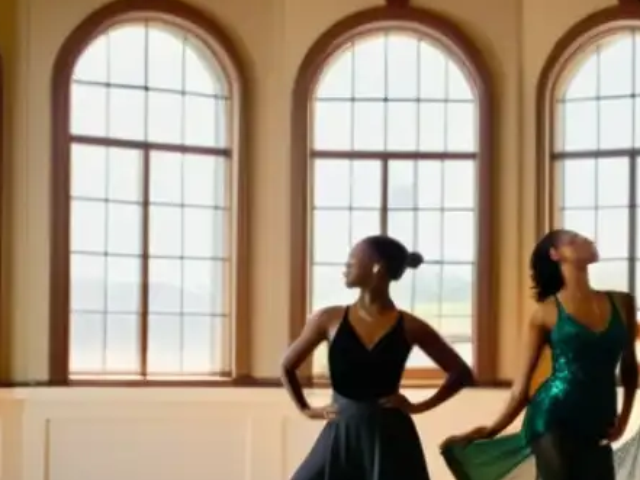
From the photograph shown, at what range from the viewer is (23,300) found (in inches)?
331

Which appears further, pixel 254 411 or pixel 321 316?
pixel 254 411

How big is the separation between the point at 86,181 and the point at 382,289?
3.79 meters

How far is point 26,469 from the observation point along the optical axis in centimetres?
830

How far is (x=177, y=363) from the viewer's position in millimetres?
8695

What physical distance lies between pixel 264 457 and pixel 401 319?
3558 millimetres

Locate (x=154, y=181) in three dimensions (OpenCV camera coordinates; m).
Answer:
(-0.94, -0.33, 8.71)

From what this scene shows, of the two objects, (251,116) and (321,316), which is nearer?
(321,316)

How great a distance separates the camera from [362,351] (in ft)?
16.7

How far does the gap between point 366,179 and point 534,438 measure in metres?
3.69

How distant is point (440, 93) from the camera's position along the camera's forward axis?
8.79 meters

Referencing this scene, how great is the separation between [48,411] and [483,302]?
249cm

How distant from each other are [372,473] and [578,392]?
2.60 feet

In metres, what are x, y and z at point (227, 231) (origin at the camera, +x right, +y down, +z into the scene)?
(-0.53, -0.05, 8.76)

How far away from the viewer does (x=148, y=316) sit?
8.68m

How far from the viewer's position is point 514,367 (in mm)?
8464

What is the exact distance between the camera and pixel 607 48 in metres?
8.58

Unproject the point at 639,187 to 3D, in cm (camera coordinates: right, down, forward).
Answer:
(183, -30, 844)

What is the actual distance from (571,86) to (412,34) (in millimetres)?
978

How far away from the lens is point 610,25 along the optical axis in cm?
842

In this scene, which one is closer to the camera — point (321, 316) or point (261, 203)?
point (321, 316)
